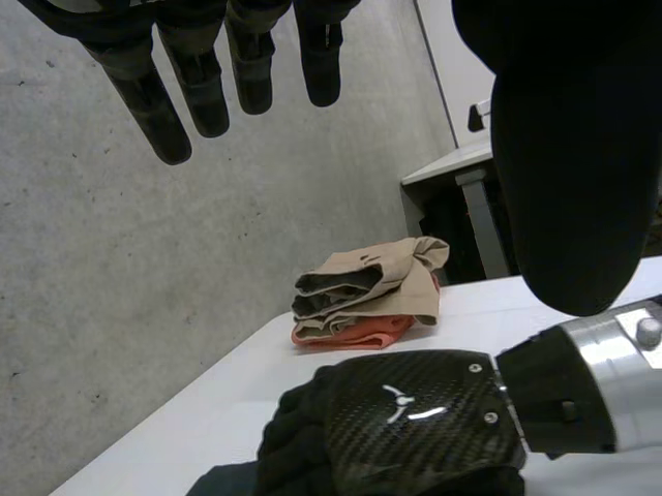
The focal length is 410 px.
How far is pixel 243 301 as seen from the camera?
909 millimetres

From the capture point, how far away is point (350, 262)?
0.65m

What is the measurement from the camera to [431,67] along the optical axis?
2.51m

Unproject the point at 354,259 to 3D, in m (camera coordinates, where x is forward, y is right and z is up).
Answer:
(0.656, 0.036, -0.014)

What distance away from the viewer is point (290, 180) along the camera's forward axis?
1.13 m

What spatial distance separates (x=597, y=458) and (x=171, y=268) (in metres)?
0.70

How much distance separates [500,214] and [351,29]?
0.99 metres

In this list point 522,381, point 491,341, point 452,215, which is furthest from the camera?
point 452,215

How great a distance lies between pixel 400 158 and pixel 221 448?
155.3cm

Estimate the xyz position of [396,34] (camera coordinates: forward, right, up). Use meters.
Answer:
(2.093, 0.335, 1.127)

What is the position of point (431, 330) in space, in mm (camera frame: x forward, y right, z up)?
(610, 150, -118)

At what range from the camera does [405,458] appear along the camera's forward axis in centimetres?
18.9

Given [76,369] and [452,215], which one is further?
[452,215]

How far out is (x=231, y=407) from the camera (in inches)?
23.56

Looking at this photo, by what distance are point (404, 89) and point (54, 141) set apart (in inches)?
68.79

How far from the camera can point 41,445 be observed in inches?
21.85

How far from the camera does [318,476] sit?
0.20m

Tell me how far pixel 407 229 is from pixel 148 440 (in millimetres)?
1345

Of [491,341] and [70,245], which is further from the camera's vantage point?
[70,245]

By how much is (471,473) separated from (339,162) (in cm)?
125.6

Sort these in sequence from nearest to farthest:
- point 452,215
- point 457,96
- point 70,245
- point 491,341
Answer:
point 491,341 → point 70,245 → point 452,215 → point 457,96

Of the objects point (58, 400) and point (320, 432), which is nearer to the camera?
point (320, 432)

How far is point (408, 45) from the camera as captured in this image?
2.21 metres
